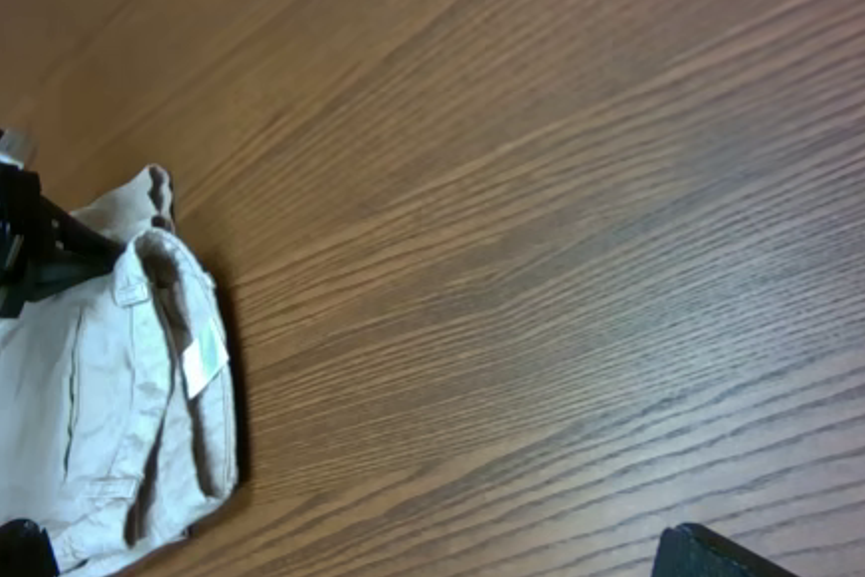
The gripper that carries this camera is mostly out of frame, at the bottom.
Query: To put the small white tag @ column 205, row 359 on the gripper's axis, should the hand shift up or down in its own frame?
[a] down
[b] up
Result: a
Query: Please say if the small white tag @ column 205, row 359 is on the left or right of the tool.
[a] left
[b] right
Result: a
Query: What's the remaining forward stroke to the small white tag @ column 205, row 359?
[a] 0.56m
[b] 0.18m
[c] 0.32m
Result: c
